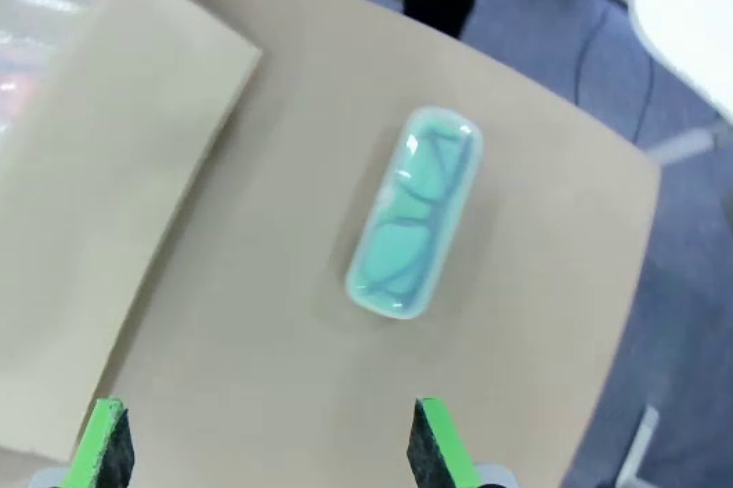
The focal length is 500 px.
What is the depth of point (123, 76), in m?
0.29
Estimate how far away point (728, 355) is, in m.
1.25
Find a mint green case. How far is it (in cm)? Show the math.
Location: (414, 230)
Opposite edges: (376, 197), (455, 227)
Size in the image = sqrt((455 - 376)**2 + (227 - 197)**2) = 85 px
Physical size ~ 6.2 cm
Distance = focal length * physical size / size in the image = 500 * 6.2 / 85 = 36.5 cm
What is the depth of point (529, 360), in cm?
36.8
